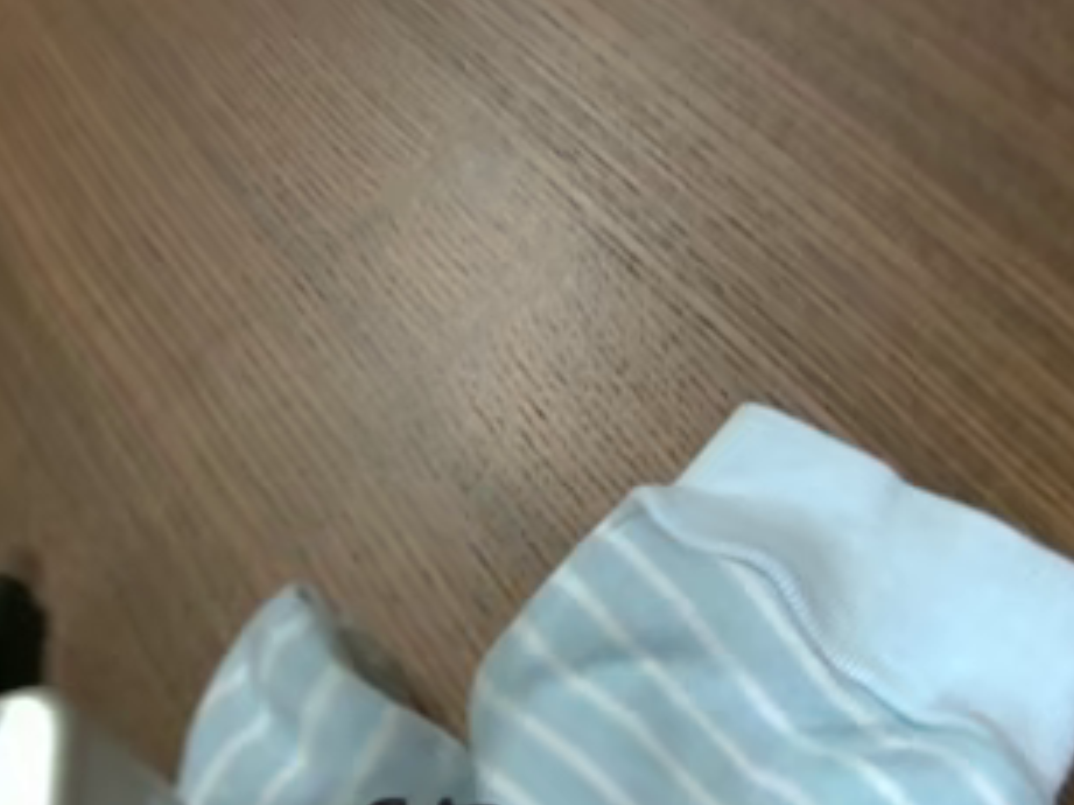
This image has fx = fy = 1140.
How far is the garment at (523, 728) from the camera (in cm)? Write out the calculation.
True span ~ 12.5 cm
Edge pixels: (200, 711), (1070, 757)
Span in pixels = sqrt((1070 - 200)**2 + (757 - 711)**2) = 871 px
Distance from the camera = focal length * true span / span in pixels = 1140 * 12.5 / 871 = 16.4 cm
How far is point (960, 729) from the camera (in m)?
0.159
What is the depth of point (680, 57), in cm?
22.4
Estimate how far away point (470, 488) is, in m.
0.207
